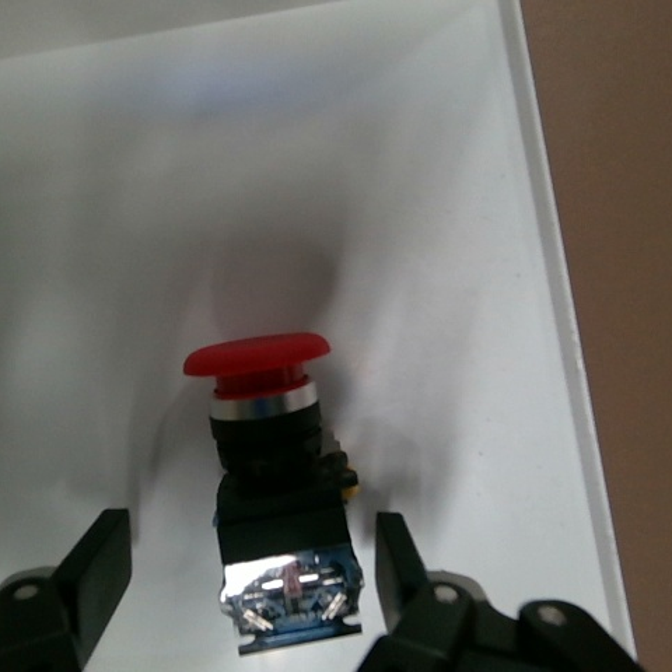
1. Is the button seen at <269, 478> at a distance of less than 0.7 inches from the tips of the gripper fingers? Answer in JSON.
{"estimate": false}
